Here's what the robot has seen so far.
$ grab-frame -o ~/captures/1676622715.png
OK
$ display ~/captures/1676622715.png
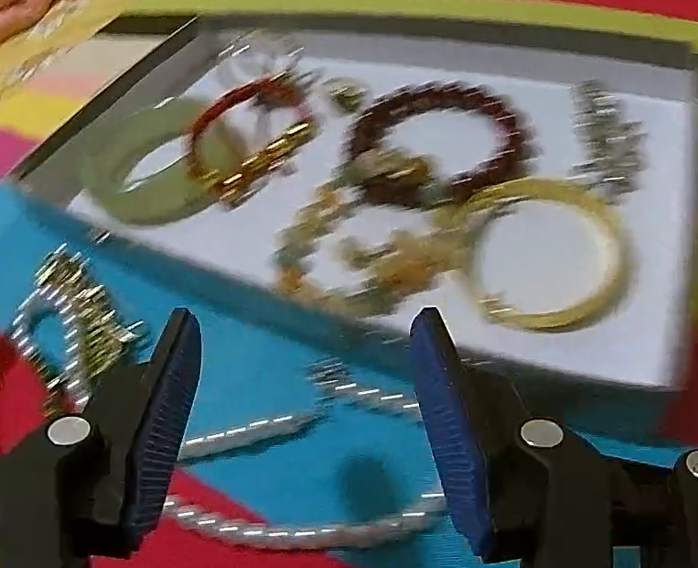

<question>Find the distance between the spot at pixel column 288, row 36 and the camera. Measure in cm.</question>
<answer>30.4 cm.</answer>
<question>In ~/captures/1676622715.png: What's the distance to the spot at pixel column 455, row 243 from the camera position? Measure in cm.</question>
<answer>I'd estimate 19.2 cm.</answer>
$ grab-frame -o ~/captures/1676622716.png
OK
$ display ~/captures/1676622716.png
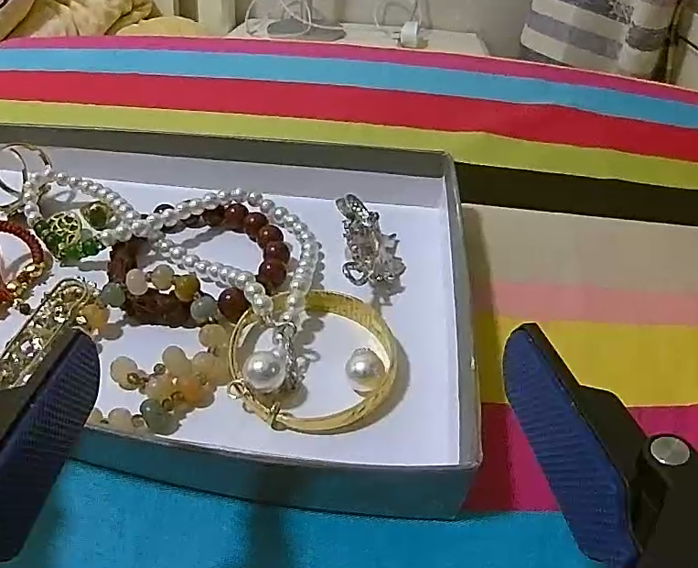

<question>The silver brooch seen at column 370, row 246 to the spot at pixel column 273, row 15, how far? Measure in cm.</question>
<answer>approx 104.3 cm</answer>
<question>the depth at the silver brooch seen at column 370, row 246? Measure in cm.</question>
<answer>It's about 23.7 cm away.</answer>
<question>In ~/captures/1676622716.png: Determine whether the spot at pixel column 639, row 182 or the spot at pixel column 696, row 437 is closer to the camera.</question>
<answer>The spot at pixel column 696, row 437 is the nearer one.</answer>
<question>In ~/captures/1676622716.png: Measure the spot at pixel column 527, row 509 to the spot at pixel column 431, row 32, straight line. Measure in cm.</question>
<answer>That's roughly 107.6 cm.</answer>
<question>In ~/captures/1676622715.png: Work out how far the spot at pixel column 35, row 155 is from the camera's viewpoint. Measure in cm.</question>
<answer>I'd say 25.4 cm.</answer>
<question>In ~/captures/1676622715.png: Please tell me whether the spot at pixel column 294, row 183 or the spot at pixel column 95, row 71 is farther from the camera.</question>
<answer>The spot at pixel column 95, row 71 is further.</answer>
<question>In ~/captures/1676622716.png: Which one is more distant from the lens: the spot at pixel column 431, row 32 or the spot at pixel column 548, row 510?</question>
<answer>The spot at pixel column 431, row 32 is farther.</answer>
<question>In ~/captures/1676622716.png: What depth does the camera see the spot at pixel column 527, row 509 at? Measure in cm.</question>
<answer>16.2 cm, roughly.</answer>
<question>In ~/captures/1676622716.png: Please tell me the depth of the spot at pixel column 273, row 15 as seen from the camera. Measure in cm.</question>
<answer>I'd estimate 110.3 cm.</answer>
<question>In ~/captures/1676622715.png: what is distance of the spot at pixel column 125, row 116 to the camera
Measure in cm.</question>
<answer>Somewhere near 29.5 cm.</answer>
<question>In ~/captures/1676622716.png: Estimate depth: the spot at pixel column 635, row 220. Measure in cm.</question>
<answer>Close to 29.0 cm.</answer>
